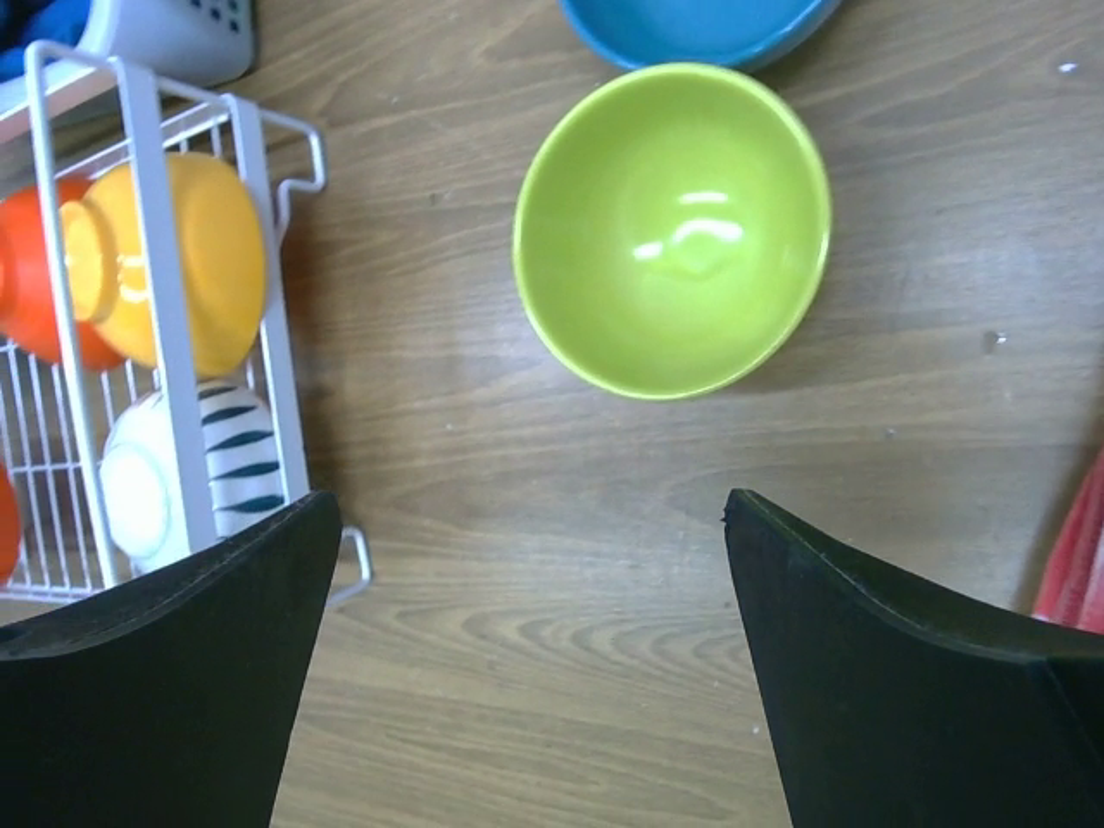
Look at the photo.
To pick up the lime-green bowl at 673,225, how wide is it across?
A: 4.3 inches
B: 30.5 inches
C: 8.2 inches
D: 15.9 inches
A

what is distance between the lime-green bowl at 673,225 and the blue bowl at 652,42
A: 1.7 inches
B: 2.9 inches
B

